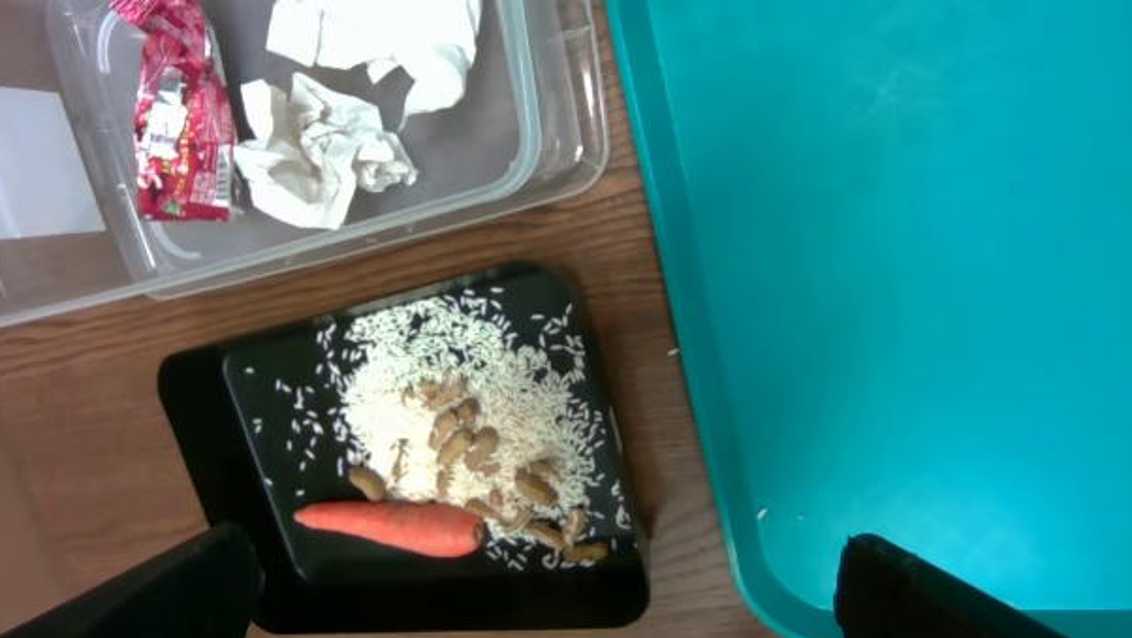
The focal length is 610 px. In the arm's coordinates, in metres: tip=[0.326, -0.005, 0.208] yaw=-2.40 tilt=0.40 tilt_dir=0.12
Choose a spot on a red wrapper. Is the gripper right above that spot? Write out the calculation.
Red wrapper: pixel (185, 138)
Where the gripper would land: (688, 321)
Error right in the image ≈ -0.272 m
Error up in the image ≈ 0.085 m
Image right, in the arm's axes = (cos(yaw), sin(yaw)) = (cos(-2.40), sin(-2.40)) = (-0.737, -0.675)
Image up, in the arm's axes = (-sin(yaw), cos(yaw)) = (0.675, -0.737)
Move = error right * image right + error up * image up = -0.272 * (-0.737, -0.675) + 0.085 * (0.675, -0.737) = (0.258, 0.121) m
Target = tip + move = (0.326, -0.005) + (0.258, 0.121) = (0.584, 0.116) m
Length of the move = sqrt(0.258^2 + 0.121^2) = 0.285 m
Lined up (within 0.02 m)? 0.285 >= 0.02, so no
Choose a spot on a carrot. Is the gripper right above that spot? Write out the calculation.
Carrot: pixel (437, 529)
Where the gripper would land: (688, 321)
Error right in the image ≈ -0.131 m
Error up in the image ≈ -0.128 m
Image right, in the arm's axes = (cos(yaw), sin(yaw)) = (cos(-2.40), sin(-2.40)) = (-0.737, -0.675)
Image up, in the arm's axes = (-sin(yaw), cos(yaw)) = (0.675, -0.737)
Move = error right * image right + error up * image up = -0.131 * (-0.737, -0.675) + (-0.128) * (0.675, -0.737) = (0.010, 0.183) m
Target = tip + move = (0.326, -0.005) + (0.010, 0.183) = (0.336, 0.178) m
Length of the move = sqrt(0.010^2 + 0.183^2) = 0.183 m
Lined up (within 0.02 m)? 0.183 >= 0.02, so no
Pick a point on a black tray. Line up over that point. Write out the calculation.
Black tray: pixel (348, 584)
Where the gripper would land: (688, 321)
Error right in the image ≈ -0.211 m
Error up in the image ≈ -0.196 m
Image right, in the arm's axes = (cos(yaw), sin(yaw)) = (cos(-2.40), sin(-2.40)) = (-0.737, -0.675)
Image up, in the arm's axes = (-sin(yaw), cos(yaw)) = (0.675, -0.737)
Move = error right * image right + error up * image up = -0.211 * (-0.737, -0.675) + (-0.196) * (0.675, -0.737) = (0.023, 0.287) m
Target = tip + move = (0.326, -0.005) + (0.023, 0.287) = (0.349, 0.282) m
Length of the move = sqrt(0.023^2 + 0.287^2) = 0.288 m
Lined up before the move (within 0.02 m)? 0.288 >= 0.02, so no
